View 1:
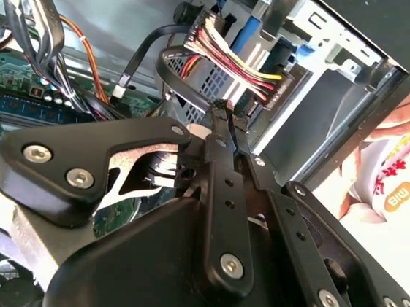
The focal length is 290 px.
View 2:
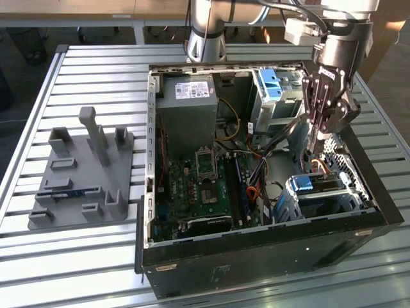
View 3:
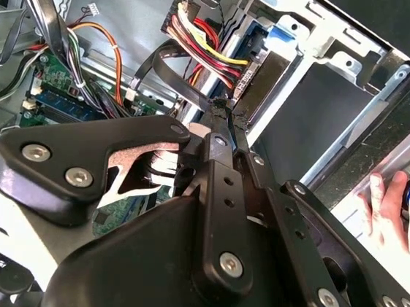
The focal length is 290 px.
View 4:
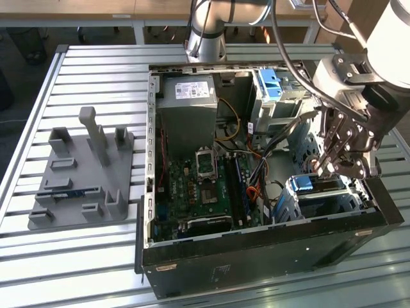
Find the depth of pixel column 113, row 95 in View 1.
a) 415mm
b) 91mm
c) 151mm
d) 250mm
d
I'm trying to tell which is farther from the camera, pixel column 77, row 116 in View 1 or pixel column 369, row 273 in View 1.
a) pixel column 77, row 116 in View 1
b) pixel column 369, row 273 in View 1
a
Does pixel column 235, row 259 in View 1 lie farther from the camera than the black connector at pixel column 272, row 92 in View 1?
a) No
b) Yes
a
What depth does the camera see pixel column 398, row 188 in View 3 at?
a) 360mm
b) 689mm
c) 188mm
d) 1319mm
a
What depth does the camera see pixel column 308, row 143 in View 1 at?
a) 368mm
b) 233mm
b
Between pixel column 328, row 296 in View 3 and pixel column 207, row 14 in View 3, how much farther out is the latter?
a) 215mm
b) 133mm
a
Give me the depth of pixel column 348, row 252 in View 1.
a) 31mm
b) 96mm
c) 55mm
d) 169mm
b
